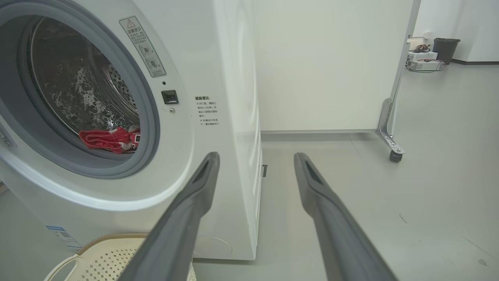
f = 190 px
Input: Edge to edge, how wide is the dark bin? Round it.
Output: 9in
Input: Which one's further back, the cream basket or the metal caster leg?
Output: The metal caster leg
